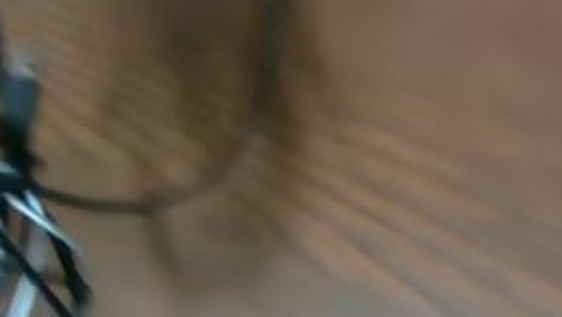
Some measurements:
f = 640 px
Which one is closer to the lens, the point at (549, 191) or the point at (412, 42), in this image? Answer in a sentence.
The point at (549, 191) sits closer.
camera to the point at (485, 236) distance pls
Tell me briefly.
Maybe 29.3 centimeters.
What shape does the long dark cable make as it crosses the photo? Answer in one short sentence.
It bends in a curve, like the letter J turned around or a hook.
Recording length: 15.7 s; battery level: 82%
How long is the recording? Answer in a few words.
15.7 seconds
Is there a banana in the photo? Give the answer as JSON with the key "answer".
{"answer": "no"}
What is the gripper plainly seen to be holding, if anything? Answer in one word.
Nothing
Under 20 centimeters from the camera, the spot located at (523, 109)?
No.
